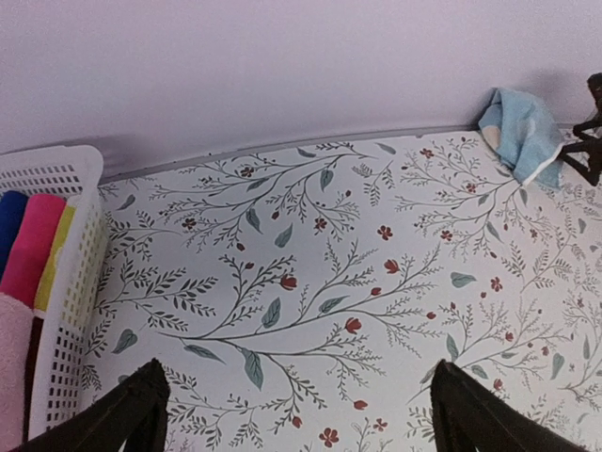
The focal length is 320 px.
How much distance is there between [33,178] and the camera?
269mm

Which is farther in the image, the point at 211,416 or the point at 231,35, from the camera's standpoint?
the point at 231,35

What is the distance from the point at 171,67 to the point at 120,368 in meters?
0.30

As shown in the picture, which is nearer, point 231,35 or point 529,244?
point 231,35

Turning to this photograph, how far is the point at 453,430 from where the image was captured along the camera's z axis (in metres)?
0.08

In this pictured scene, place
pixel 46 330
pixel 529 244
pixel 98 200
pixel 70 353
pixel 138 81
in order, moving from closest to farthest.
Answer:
pixel 46 330 < pixel 70 353 < pixel 98 200 < pixel 138 81 < pixel 529 244

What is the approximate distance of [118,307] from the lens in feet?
0.93

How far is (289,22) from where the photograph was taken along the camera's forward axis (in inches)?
10.94

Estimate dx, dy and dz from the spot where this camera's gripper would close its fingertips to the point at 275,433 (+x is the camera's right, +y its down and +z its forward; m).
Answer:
(-0.020, 0.128, 0.138)

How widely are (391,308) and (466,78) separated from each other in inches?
13.00

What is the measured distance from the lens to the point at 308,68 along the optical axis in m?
0.33

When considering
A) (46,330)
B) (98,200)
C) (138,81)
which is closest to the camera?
(46,330)

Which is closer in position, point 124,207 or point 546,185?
point 124,207

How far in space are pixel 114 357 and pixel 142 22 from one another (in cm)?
32.2

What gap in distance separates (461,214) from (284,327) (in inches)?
9.59

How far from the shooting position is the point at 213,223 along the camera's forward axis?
33.8 centimetres

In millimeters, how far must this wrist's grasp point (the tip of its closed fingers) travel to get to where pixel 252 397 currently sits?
188

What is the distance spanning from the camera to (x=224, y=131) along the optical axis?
15.01 inches

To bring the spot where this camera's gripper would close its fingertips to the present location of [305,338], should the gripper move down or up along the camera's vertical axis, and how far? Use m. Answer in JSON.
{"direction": "down", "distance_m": 0.054}

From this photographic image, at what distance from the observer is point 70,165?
10.35 inches

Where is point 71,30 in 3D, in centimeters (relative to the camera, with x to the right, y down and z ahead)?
(-21.7, -18.3, 21.6)

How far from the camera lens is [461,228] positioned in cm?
34.1

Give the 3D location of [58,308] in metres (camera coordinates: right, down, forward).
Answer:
(-0.176, 0.064, 0.185)

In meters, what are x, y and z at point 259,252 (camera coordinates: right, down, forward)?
(-0.040, 0.031, 0.322)

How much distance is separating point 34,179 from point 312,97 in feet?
1.12

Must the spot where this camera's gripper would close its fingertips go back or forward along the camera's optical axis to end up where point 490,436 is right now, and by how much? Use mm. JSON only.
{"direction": "back", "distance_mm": 38}

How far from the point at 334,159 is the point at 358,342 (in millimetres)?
219
